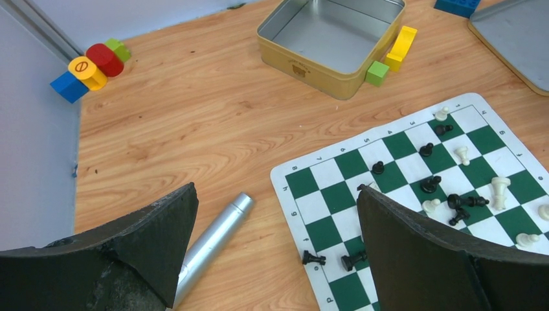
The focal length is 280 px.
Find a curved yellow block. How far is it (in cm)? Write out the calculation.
Location: (83, 68)
Edge pixels: (73, 59), (103, 86)
Span in pixels = √((103 - 73)² + (86 - 59)²) = 40 px
Actual span ≈ 6.7 cm
Depth = focal length × actual span / span in pixels = 280 × 6.7 / 40 = 46.9 cm
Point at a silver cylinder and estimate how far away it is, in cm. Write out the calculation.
Location: (202, 252)
Edge pixels: (196, 240), (215, 255)
Span in pixels = √((215 - 196)² + (255 - 240)²) = 24 px
Actual span ≈ 3.0 cm
Depth = focal length × actual span / span in pixels = 280 × 3.0 / 24 = 35.0 cm
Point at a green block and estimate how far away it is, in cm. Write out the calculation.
Location: (378, 70)
Edge pixels: (371, 83), (381, 63)
Span in pixels = √((381 - 371)² + (83 - 63)²) = 22 px
Actual span ≈ 3.3 cm
Depth = focal length × actual span / span in pixels = 280 × 3.3 / 22 = 42.0 cm
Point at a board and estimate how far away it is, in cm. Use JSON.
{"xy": [317, 179], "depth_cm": 38.9}
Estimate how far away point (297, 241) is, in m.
0.357
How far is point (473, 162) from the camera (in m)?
0.372
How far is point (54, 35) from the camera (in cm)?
51.0
